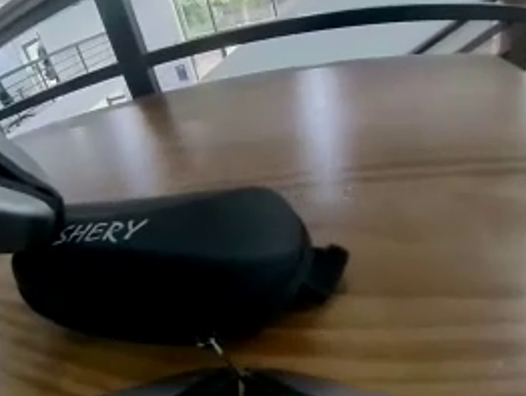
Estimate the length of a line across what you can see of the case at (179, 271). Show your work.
Real size ≈ 6.0 cm
Edge pixels: (172, 198), (186, 342)
Apparent size = √((186 - 172)² + (342 - 198)²) = 145 px
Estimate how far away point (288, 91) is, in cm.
36.4
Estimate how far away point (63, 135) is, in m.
0.49
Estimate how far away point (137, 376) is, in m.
0.13
